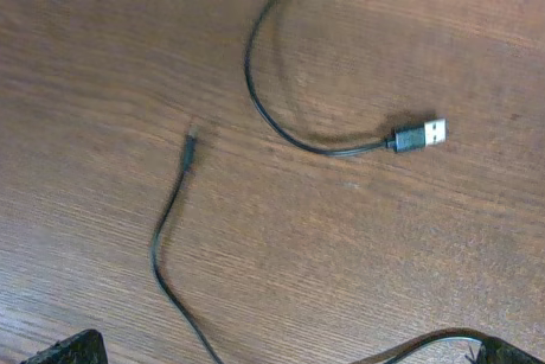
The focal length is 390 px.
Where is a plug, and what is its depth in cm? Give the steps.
Pixel: (417, 136)
Edges: (387, 143), (446, 129)
Span in the image = √((446 - 387)² + (143 - 129)²) = 61 px
Real span ≈ 3.4 cm
Depth = focal length · real span / span in the image = 390 · 3.4 / 61 = 21.7 cm
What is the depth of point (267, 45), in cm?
23.0
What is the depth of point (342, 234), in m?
0.225
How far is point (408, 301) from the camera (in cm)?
22.2
